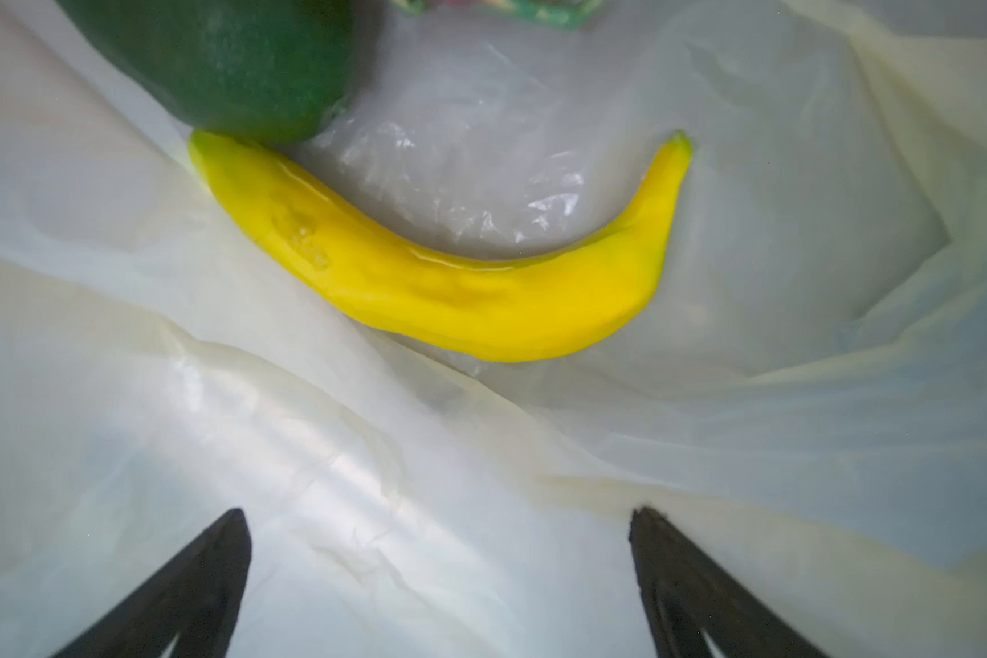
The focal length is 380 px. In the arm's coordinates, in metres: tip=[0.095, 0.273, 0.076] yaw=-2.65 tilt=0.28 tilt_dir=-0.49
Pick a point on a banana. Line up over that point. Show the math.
Banana: pixel (526, 309)
Spot straight below the gripper: (460, 401)
Error right in the picture ≈ 0.023 m
Error up in the picture ≈ 0.042 m
Picture right, in the arm's axes = (cos(yaw), sin(yaw)) = (cos(-2.65), sin(-2.65)) = (-0.882, -0.472)
Picture up, in the arm's axes = (-sin(yaw), cos(yaw)) = (0.472, -0.882)
Move = error right × picture right + error up × picture up = 0.023 × (-0.882, -0.472) + 0.042 × (0.472, -0.882) = (0.000, -0.048) m
New position = tip + move = (0.095, 0.273) + (0.000, -0.048) = (0.095, 0.225) m
Distance to move = √(0.000² + (-0.048)²) = 0.048 m
Lined up before the move (within 0.02 m)? 0.048 ≥ 0.02, so no
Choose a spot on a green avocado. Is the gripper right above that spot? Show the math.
Green avocado: pixel (237, 50)
Spot straight below the gripper: (460, 401)
Error right in the picture ≈ -0.056 m
Error up in the picture ≈ 0.109 m
Picture right, in the arm's axes = (cos(yaw), sin(yaw)) = (cos(-2.65), sin(-2.65)) = (-0.882, -0.472)
Picture up, in the arm's axes = (-sin(yaw), cos(yaw)) = (0.472, -0.882)
Move = error right × picture right + error up × picture up = -0.056 × (-0.882, -0.472) + 0.109 × (0.472, -0.882) = (0.101, -0.070) m
New position = tip + move = (0.095, 0.273) + (0.101, -0.070) = (0.196, 0.203) m
Distance to move = √(0.101² + (-0.070)²) = 0.123 m
Lined up (within 0.02 m)? 0.123 ≥ 0.02, so no
